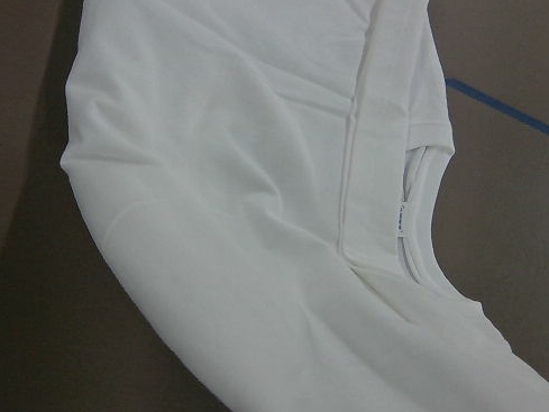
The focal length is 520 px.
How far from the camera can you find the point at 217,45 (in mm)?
368

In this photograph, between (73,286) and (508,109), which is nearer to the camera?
(73,286)

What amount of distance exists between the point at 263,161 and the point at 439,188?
0.604ft

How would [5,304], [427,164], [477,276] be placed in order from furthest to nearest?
[477,276] > [427,164] > [5,304]

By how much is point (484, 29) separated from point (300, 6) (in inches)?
8.41

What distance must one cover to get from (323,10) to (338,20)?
0.050ft

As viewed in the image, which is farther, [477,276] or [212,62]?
[477,276]

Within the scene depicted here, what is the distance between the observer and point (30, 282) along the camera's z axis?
0.32m

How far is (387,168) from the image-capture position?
43.6 cm

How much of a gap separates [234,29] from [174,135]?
3.76 inches

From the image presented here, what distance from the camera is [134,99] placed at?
329 millimetres

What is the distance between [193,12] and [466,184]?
29.0 cm

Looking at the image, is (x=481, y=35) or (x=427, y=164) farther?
(x=481, y=35)

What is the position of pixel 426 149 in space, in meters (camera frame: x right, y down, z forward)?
(0.132, -0.049, 0.460)

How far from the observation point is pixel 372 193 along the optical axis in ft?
1.40

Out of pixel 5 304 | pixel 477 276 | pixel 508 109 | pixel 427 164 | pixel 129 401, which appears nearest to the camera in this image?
pixel 5 304

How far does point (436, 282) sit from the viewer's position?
1.496 ft

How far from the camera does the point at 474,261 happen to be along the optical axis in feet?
1.60

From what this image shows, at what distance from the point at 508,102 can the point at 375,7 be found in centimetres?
17.7

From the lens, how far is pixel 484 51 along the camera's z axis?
0.52m

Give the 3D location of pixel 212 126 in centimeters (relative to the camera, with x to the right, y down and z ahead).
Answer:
(-4.3, -5.6, 36.2)

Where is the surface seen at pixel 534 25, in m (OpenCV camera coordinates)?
(0.274, -0.191, 0.554)

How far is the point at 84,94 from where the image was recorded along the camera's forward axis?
31.4cm
